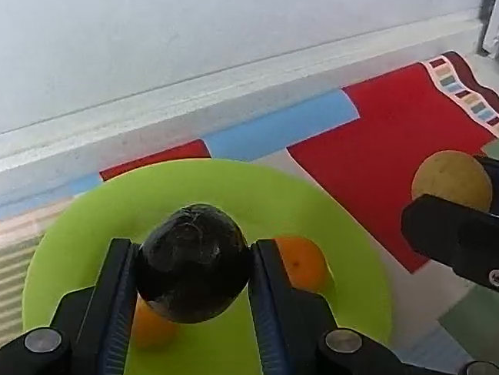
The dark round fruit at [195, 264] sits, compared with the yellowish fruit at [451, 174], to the left in the photo.
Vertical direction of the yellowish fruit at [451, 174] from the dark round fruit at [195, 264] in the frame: up
